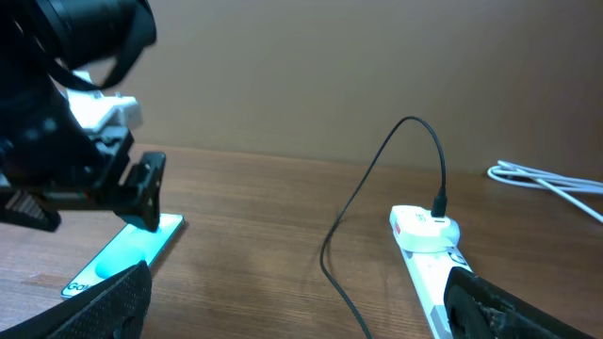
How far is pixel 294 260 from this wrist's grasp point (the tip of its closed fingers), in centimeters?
28.4

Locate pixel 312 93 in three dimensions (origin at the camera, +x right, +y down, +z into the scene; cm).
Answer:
(2.7, -14.4, 58.7)

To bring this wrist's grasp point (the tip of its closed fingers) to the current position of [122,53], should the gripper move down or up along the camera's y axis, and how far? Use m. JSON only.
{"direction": "up", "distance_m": 0.113}

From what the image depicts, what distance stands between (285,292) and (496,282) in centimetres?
24.4

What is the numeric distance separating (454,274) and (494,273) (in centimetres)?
34.6

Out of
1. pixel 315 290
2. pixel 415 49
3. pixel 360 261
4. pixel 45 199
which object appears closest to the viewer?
pixel 45 199

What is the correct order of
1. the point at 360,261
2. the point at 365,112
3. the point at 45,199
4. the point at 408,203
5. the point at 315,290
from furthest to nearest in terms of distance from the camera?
the point at 365,112
the point at 408,203
the point at 360,261
the point at 315,290
the point at 45,199

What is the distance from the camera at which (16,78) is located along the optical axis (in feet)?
0.57

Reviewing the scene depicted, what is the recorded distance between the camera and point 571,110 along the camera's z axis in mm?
546

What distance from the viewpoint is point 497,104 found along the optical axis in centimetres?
55.6

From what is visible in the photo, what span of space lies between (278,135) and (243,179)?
13.5cm

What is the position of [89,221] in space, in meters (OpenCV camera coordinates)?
(-0.287, 0.073, 0.415)

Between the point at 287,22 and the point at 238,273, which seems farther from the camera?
the point at 287,22

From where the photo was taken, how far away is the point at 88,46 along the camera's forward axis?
18.6cm

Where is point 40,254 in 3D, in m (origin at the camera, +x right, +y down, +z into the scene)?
(-0.302, 0.101, 0.354)

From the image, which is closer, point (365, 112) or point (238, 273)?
point (238, 273)

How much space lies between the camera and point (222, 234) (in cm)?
40.6

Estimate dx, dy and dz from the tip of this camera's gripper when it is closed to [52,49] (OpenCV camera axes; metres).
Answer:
(-0.146, -0.106, 0.085)

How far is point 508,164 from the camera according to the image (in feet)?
1.96

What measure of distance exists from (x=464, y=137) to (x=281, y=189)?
37.0cm

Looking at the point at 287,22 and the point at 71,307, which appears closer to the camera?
the point at 71,307

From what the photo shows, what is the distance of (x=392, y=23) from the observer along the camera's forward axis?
0.52 m

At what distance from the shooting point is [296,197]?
19.66 inches

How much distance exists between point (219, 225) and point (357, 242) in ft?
0.62

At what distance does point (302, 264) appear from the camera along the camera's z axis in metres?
0.36

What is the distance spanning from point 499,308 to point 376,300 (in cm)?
27.3

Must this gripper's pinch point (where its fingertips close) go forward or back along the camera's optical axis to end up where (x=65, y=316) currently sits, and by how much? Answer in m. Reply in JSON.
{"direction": "back", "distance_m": 0.033}
